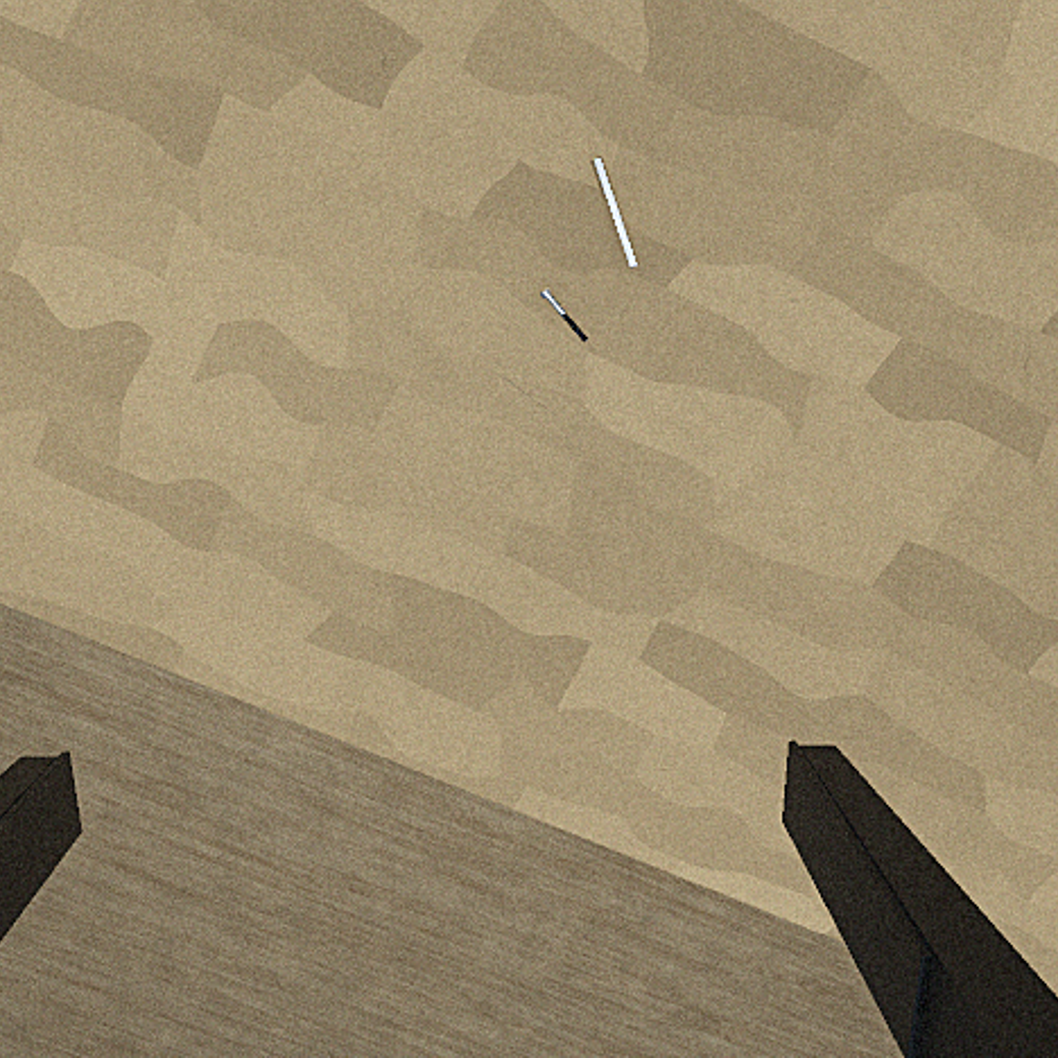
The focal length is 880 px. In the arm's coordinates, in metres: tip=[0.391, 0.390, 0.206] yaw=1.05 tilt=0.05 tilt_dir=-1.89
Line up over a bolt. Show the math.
Bolt: pixel (564, 313)
Spot straight below the gripper: (507, 424)
Gap right in the picture ≈ 0.024 m
Gap up in the picture ≈ 0.048 m
Picture right, in the arm's axes = (cos(yaw), sin(yaw)) = (cos(1.05), sin(1.05)) = (0.498, 0.867)
Picture up, in the arm's axes = (-sin(yaw), cos(yaw)) = (-0.867, 0.498)
Move = gap right × picture right + gap up × picture up = 0.024 × (0.498, 0.867) + 0.048 × (-0.867, 0.498) = (-0.030, 0.045) m
New position = tip + move = (0.391, 0.390) + (-0.030, 0.045) = (0.361, 0.435) m
Distance to move = √((-0.030)² + 0.045²) = 0.054 m
Lined up to begin with (within 0.02 m)? 0.054 ≥ 0.02, so no
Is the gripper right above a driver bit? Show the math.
Driver bit: pixel (616, 213)
Spot straight below the gripper: (507, 424)
Gap right in the picture ≈ 0.045 m
Gap up in the picture ≈ 0.088 m
Picture right, in the arm's axes = (cos(yaw), sin(yaw)) = (cos(1.05), sin(1.05)) = (0.498, 0.867)
Picture up, in the arm's axes = (-sin(yaw), cos(yaw)) = (-0.867, 0.498)
Move = gap right × picture right + gap up × picture up = 0.045 × (0.498, 0.867) + 0.088 × (-0.867, 0.498) = (-0.054, 0.083) m
New position = tip + move = (0.391, 0.390) + (-0.054, 0.083) = (0.337, 0.473) m
Distance to move = √((-0.054)² + 0.083²) = 0.099 m
Lined up (within 0.02 m)? 0.099 ≥ 0.02, so no
